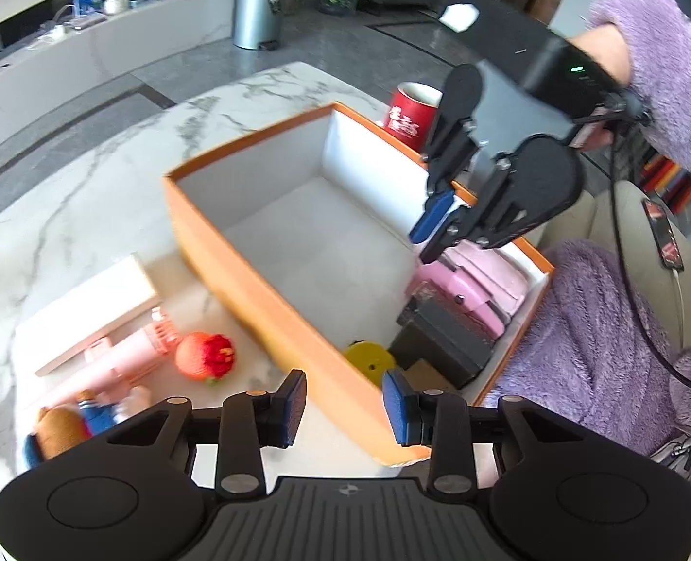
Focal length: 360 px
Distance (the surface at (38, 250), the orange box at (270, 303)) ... 329 mm
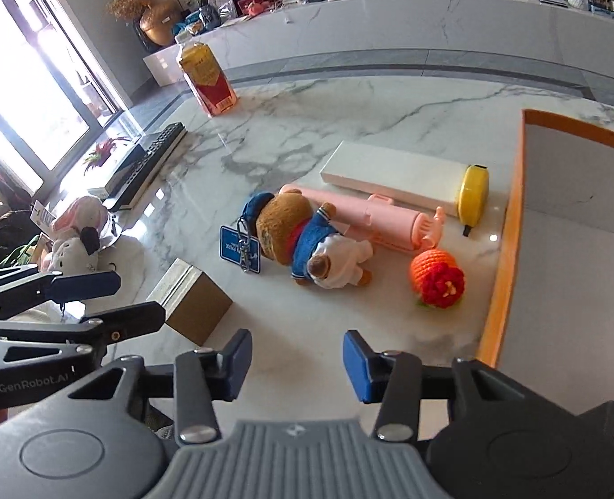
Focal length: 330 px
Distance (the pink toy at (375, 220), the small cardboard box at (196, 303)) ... 175 mm
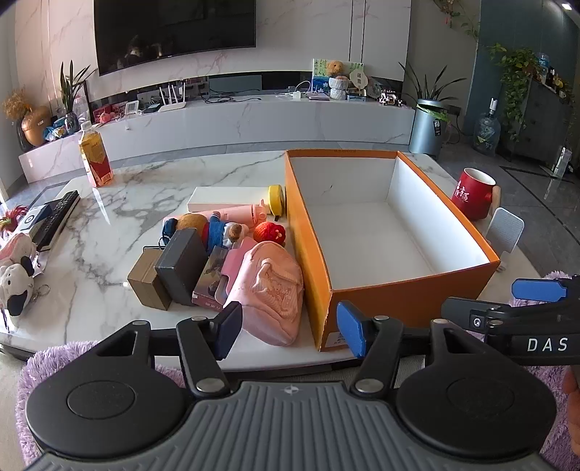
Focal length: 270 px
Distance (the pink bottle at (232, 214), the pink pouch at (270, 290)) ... 189 mm
